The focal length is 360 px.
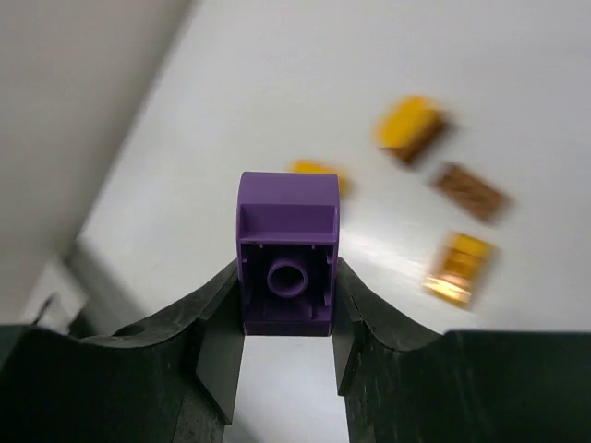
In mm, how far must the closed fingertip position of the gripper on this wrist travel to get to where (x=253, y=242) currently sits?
39

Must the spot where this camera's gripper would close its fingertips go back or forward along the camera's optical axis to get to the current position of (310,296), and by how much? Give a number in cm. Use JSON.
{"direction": "back", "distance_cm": 2.0}

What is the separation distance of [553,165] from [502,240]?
2.93 inches

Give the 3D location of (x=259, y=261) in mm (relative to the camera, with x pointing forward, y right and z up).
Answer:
(124, -15, -15)

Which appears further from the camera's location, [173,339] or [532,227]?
[532,227]

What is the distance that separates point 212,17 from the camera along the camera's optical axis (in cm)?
62.9

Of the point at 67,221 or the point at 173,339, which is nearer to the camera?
the point at 173,339

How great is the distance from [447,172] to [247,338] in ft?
0.928

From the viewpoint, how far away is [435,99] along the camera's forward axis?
369 mm

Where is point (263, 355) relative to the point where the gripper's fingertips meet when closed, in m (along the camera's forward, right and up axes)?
(0.252, -0.039, -0.133)

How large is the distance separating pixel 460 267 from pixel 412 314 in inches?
2.37

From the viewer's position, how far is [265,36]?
54.0 centimetres

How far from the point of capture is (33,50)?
2.098ft

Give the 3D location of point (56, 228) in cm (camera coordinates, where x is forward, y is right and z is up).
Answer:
(74.6, -51.4, -2.0)

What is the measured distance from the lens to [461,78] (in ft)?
1.183

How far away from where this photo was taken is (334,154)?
417 millimetres

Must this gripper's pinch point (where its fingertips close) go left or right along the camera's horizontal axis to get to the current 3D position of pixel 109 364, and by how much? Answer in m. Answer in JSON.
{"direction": "left", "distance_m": 0.019}

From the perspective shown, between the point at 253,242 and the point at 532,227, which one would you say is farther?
the point at 532,227

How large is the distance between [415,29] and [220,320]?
0.417 meters

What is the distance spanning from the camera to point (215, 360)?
92 millimetres

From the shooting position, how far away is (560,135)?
0.990 feet

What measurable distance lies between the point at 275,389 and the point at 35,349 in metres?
0.386

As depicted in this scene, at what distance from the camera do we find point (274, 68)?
50.9 cm

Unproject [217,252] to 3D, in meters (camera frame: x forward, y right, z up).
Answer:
(0.476, -0.113, -0.044)

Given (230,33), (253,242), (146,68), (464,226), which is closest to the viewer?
(253,242)

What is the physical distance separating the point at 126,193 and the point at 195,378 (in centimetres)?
62.8

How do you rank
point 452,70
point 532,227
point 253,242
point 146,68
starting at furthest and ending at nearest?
point 146,68 → point 452,70 → point 532,227 → point 253,242
